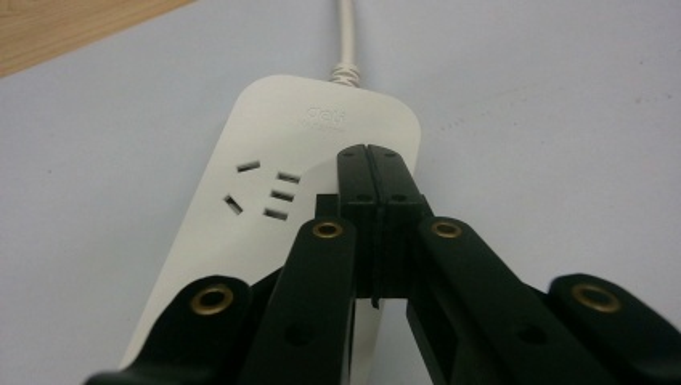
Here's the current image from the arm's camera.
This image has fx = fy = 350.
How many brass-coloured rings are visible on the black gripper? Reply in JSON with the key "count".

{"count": 4}

From where this photo was taken, how far away is the surface at [625, 105]? Reply in plain English.

It's 0.152 m away.

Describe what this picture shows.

A black robotic gripper with brass-coloured rings is held over a white power strip with a white cord, lying on a pale grey surface with a bit of wood-look surface in the top left corner.

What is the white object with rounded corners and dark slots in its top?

It is a power strip.

